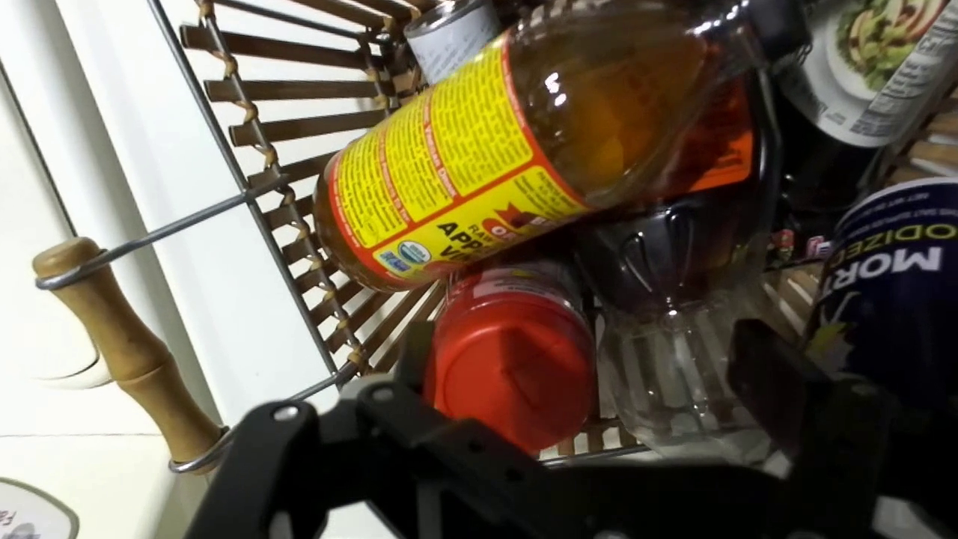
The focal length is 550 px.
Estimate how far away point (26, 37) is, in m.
0.291
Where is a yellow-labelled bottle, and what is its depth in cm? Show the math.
Pixel: (449, 158)
Opposite edges: (482, 49), (598, 210)
Size in pixels = √((598 - 482)² + (210 - 49)²) = 198 px
Real size ≈ 6.5 cm
Depth = focal length × real size / size in pixels = 550 × 6.5 / 198 = 18.1 cm
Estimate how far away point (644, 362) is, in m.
0.236
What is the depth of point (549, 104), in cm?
16.1
